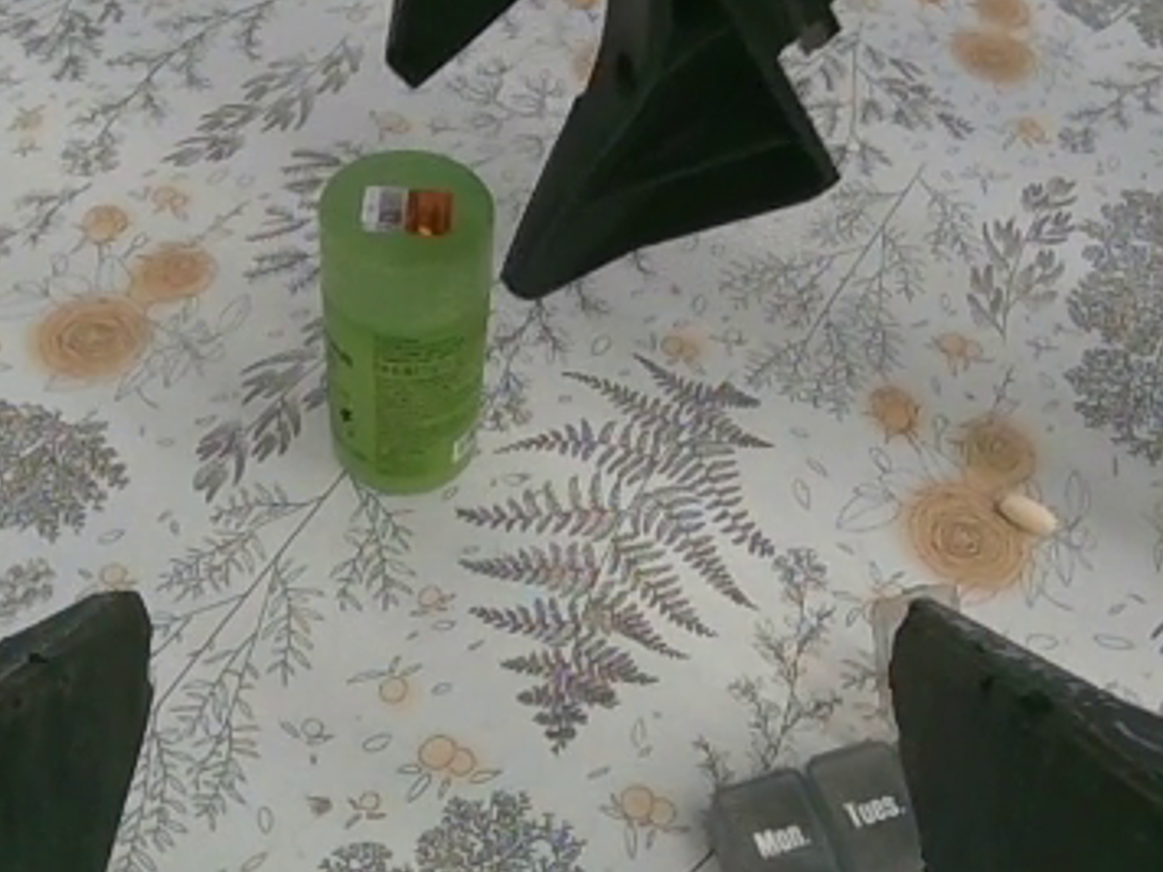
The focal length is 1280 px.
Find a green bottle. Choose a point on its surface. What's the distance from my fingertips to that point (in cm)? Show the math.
Where the fingertips would meet: pixel (511, 631), depth: about 14.9 cm
Green bottle: pixel (403, 217), depth: about 35.3 cm
Ahead = object depth - fingertip depth = 35.3 - 14.9 = 20.4 cm
Right of the fingertips: about -3.2 cm
Down from the fingertips: about -8.8 cm
Distance = sqrt(ahead^2 + right^2 + down^2) = sqrt(20.4^2 + (-3.2)^2 + (-8.8)^2) = 22.4 cm
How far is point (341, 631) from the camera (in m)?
0.396
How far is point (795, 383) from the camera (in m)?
0.470
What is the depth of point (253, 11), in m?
0.573
